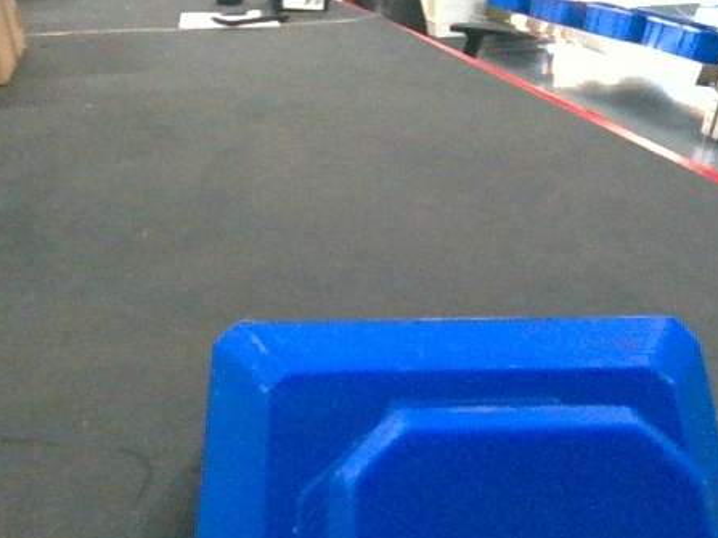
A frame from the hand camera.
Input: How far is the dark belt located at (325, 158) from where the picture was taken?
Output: Roughly 76.7 cm.
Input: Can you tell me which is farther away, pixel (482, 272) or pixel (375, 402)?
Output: Pixel (482, 272).
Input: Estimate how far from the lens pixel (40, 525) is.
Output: Roughly 32.5 cm.
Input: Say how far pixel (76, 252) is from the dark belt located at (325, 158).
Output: Roughly 31.2 cm.
